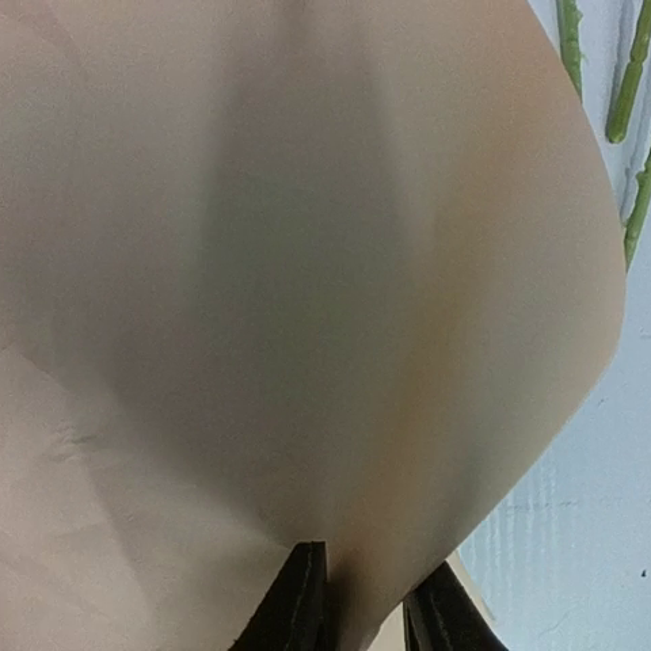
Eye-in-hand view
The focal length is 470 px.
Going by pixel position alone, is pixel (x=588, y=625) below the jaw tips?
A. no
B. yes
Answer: B.
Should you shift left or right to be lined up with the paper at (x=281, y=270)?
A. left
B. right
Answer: A.
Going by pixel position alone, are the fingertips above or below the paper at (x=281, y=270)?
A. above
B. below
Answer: B.
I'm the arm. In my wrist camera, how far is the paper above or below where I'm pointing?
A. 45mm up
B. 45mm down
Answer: A.
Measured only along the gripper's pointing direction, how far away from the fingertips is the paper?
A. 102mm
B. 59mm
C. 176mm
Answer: B.
